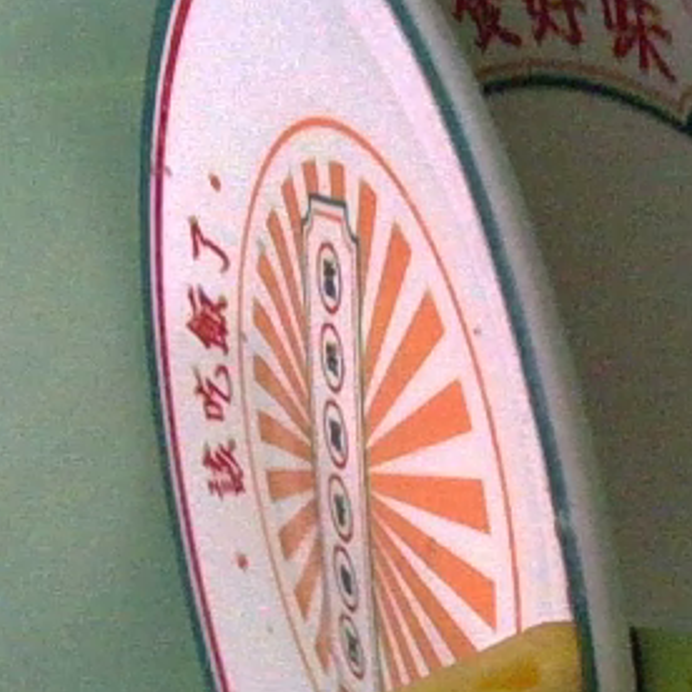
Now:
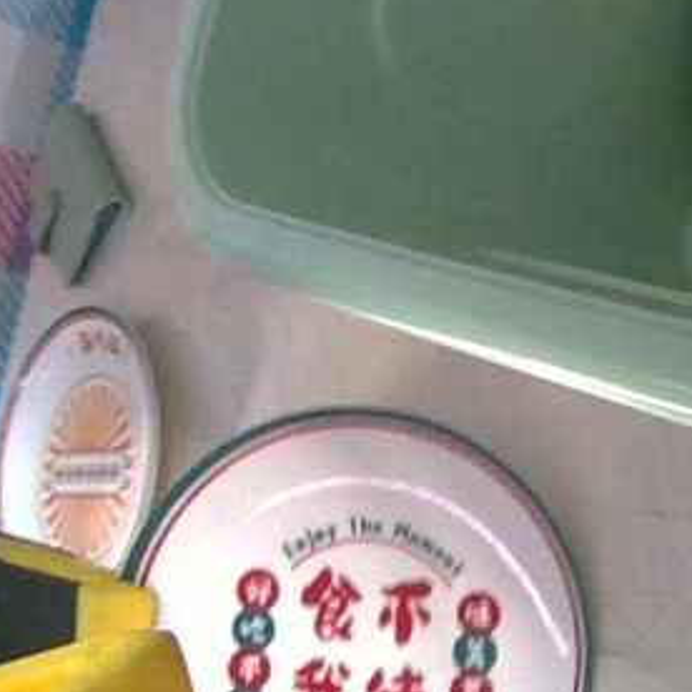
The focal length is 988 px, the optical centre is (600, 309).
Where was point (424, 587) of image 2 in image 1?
out of view
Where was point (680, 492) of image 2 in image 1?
out of view
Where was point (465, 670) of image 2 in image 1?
out of view
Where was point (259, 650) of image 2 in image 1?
out of view
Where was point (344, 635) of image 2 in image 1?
out of view
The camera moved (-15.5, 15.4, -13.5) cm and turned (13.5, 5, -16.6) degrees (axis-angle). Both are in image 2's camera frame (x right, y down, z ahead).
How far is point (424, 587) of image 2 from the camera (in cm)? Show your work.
In image 1: out of view, so can't triangulate
Depth ≈ 38.2 cm
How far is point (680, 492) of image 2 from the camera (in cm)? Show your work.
In image 1: out of view, so can't triangulate
Depth ≈ 34.9 cm
